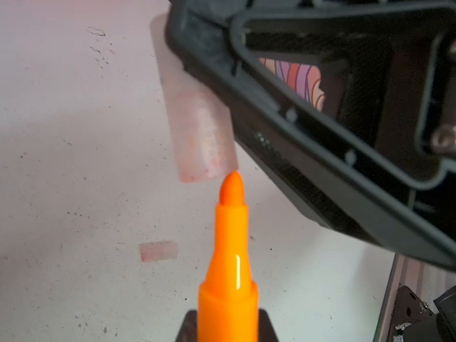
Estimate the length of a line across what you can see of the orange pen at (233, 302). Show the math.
Real size ≈ 1.4 cm
Endpoints: (198, 302), (257, 303)
Apparent size = √((257 − 198)² + (303 − 302)²) = 59 px
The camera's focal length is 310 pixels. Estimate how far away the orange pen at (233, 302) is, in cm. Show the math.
Distance from the camera = focal length × real size ÷ apparent size = 310 × 1.4 ÷ 59 = 7.4 cm
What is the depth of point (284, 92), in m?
0.065
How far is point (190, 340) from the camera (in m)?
0.075
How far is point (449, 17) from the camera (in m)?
0.070
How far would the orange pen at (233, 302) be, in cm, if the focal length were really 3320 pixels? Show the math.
Distance from the camera = focal length × real size ÷ apparent size = 3320 × 1.4 ÷ 59 = 78.8 cm
